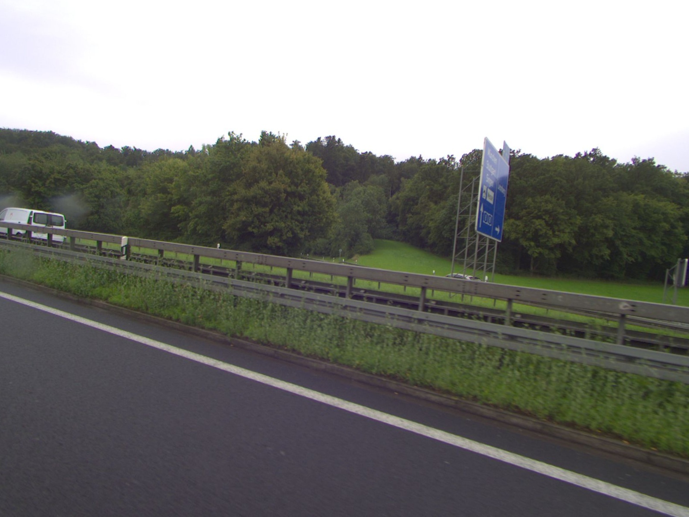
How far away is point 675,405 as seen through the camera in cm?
504

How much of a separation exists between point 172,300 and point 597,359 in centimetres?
755

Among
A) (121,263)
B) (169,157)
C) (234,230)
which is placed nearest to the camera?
(121,263)

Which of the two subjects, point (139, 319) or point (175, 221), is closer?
point (139, 319)

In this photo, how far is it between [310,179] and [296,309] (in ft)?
102

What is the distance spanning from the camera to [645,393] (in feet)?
17.8

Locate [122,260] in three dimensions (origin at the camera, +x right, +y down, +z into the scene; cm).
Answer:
(-546, 5, 1014)

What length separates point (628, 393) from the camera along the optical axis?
203 inches

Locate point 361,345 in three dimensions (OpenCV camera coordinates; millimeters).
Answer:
(242, 1273, 6462)

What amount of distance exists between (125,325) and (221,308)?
178cm

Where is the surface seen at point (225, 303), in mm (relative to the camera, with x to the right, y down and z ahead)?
(-2292, 831, 8032)

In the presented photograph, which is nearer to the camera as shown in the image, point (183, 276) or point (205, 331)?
point (205, 331)

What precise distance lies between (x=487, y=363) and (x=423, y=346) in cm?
94

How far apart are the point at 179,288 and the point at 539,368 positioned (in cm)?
682

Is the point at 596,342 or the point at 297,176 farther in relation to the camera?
the point at 297,176

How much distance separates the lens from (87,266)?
9.96m

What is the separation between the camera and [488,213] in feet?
68.4

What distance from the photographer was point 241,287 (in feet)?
27.5

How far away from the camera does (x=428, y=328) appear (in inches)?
253

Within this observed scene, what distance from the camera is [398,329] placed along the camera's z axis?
7.36 m

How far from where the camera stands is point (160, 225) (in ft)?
185

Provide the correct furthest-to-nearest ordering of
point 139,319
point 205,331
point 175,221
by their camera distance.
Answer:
point 175,221 > point 139,319 > point 205,331

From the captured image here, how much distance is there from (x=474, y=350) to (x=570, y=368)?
1.22 meters
